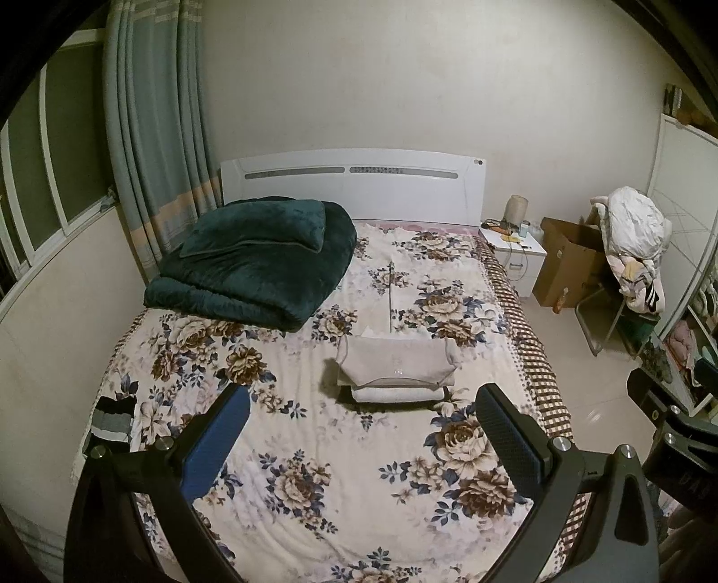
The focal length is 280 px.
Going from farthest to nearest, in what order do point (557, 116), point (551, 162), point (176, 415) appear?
point (551, 162) > point (557, 116) > point (176, 415)

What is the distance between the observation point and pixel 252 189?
62.45 inches

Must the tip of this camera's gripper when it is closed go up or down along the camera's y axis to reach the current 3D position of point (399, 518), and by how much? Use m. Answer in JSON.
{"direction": "down", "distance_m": 0.450}

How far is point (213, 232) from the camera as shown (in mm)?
1028

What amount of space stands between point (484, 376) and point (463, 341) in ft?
0.50

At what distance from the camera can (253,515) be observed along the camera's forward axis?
46.3cm

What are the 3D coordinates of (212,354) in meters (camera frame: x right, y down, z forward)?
(-0.500, 0.174, 0.819)

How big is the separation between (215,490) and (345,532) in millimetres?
336

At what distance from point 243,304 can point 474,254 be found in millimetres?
1113

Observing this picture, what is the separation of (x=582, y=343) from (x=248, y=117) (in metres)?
2.64

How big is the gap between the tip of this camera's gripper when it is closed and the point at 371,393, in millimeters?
571

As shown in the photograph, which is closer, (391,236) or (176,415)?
(176,415)

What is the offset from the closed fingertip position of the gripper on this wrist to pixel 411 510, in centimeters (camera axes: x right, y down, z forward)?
(11.8, 43.9, 35.7)

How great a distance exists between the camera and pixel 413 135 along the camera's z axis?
1364mm

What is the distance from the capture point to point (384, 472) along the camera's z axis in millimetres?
569

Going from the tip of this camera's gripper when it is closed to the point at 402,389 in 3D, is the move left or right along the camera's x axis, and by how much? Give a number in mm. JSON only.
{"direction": "right", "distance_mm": 108}

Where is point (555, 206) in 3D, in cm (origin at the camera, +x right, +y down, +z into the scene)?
(142.0, -70.3, 152.7)

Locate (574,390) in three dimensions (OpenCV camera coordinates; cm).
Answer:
(124.9, 50.5, 117.1)

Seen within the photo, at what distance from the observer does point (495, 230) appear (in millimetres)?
1599

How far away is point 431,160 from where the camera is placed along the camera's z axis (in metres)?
1.44

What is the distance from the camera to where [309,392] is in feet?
2.45

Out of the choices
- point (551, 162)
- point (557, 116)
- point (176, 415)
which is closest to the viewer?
point (176, 415)

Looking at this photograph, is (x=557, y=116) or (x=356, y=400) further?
(x=557, y=116)

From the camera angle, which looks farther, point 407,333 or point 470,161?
point 470,161

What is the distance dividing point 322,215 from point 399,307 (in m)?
0.58

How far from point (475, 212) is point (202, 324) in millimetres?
1639

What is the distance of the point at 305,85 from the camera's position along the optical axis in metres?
1.18
